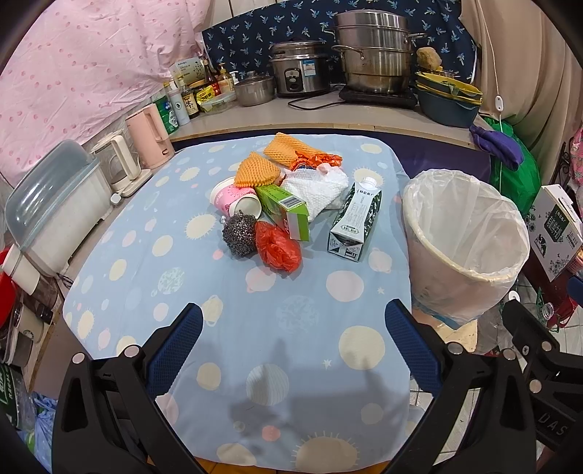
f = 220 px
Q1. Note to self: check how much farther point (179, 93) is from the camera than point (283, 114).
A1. 124 millimetres

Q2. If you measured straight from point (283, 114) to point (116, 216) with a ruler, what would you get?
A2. 643 millimetres

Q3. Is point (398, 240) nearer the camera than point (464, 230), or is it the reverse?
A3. point (398, 240)

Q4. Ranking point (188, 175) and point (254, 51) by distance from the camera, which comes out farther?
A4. point (254, 51)

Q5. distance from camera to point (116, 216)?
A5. 544 millimetres

